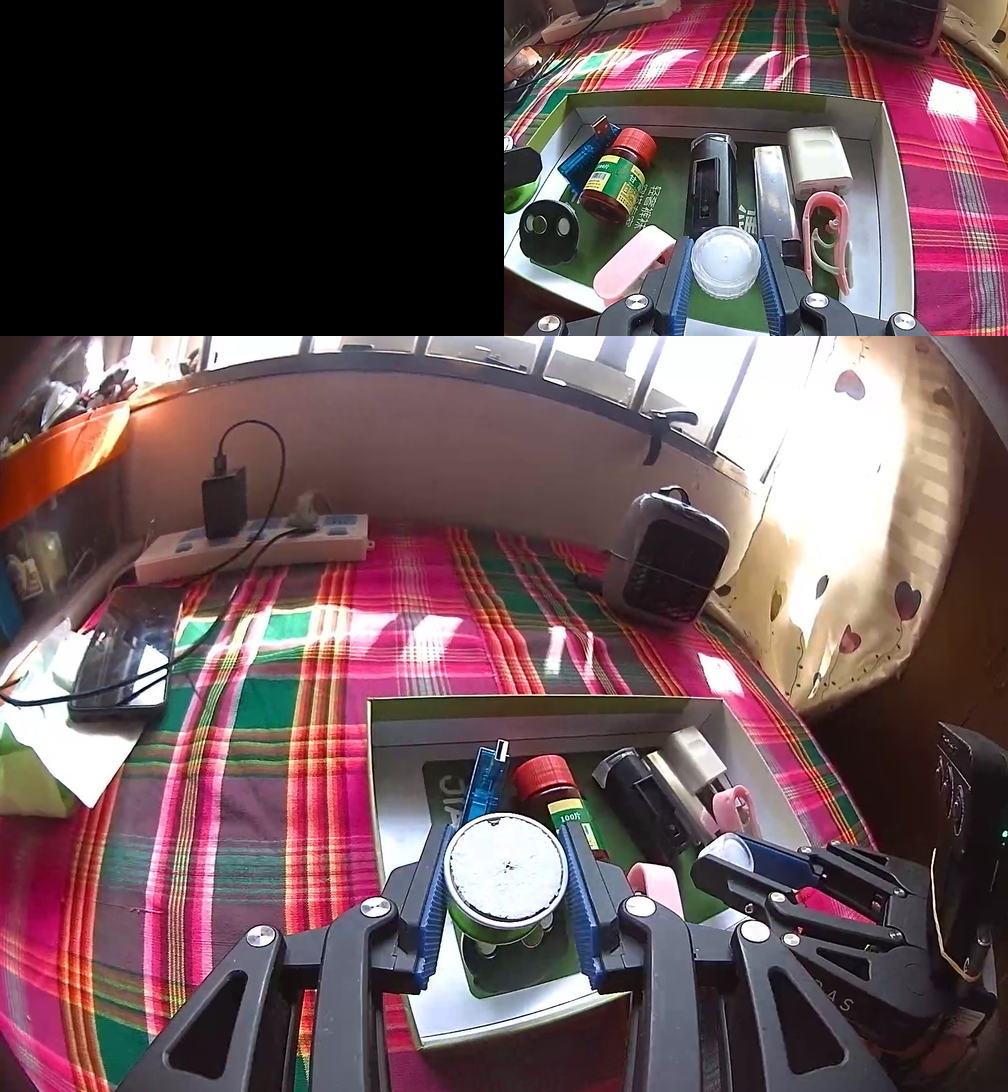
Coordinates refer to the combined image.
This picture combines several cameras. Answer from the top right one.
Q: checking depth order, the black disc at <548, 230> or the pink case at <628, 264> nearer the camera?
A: It looks like the pink case is nearer.
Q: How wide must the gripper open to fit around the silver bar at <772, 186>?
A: Just about 1.9 centimeters.
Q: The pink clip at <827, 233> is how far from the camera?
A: Approximately 13.4 centimeters.
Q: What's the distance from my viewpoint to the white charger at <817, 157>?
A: 15.8 centimeters, roughly.
